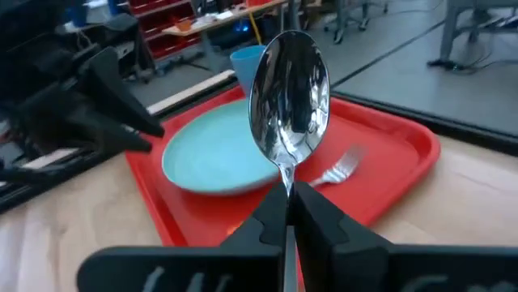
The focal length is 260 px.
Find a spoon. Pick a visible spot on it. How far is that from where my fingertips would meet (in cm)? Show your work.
Where the fingertips would meet: pixel (285, 192), depth ≈ 10.9 cm
Spoon: pixel (288, 109), depth ≈ 10.9 cm
Forward = object depth - fingertip depth = 10.9 - 10.9 = 0.0 cm
Right of the fingertips ≈ 0.1 cm
Down from the fingertips ≈ -3.4 cm
Distance = √(forward² + right² + down²) = √(0.0² + 0.1² + (-3.4)²) = 3.4 cm
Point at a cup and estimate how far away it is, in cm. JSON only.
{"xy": [245, 57], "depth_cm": 54.5}
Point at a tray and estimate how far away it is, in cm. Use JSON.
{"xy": [197, 219], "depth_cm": 33.0}
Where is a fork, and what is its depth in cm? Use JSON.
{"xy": [335, 175], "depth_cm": 33.3}
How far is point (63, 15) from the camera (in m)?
0.19
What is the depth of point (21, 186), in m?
0.47
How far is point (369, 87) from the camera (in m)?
2.38
